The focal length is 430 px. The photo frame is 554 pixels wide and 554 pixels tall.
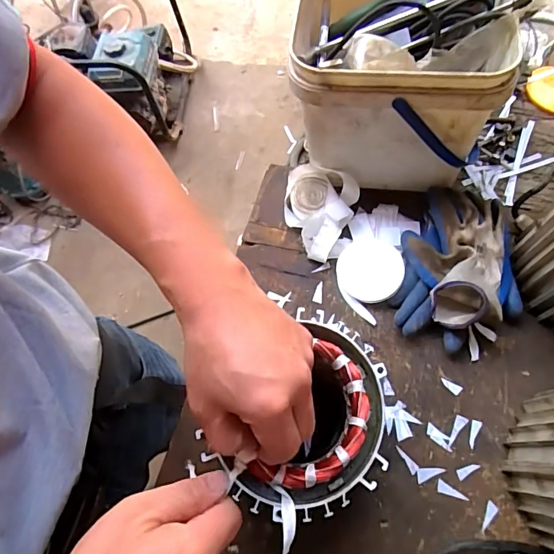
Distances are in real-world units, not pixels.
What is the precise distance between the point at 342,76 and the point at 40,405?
1.121ft

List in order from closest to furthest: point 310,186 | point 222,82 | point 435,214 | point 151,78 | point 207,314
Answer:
point 207,314
point 435,214
point 310,186
point 151,78
point 222,82

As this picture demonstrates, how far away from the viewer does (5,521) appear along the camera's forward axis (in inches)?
12.03

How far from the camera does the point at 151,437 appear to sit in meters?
0.519

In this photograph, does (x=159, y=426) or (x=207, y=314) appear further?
(x=159, y=426)

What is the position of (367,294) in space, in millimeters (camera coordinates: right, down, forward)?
(103, 19, 483)

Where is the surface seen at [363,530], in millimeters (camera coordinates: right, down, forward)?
(82, 233, 418)

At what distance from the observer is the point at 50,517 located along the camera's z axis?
0.319m

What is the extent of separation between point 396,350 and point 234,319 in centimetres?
24.9

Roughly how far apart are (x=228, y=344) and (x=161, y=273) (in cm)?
6.3

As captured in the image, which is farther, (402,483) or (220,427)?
(402,483)

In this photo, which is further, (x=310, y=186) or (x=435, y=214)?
(x=310, y=186)

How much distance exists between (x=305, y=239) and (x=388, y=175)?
0.417ft

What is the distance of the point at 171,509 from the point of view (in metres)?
0.283

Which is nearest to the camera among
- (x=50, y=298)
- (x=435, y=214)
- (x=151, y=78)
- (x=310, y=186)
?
(x=50, y=298)

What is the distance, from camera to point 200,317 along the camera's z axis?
10.80 inches

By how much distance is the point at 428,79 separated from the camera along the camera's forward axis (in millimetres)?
349

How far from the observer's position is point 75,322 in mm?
409

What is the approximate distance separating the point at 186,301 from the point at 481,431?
32.9 cm

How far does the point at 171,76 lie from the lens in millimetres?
1721

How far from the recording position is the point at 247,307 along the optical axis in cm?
28.5

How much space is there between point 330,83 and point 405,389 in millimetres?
313

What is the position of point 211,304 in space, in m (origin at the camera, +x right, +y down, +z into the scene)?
(-0.040, 0.016, 0.276)
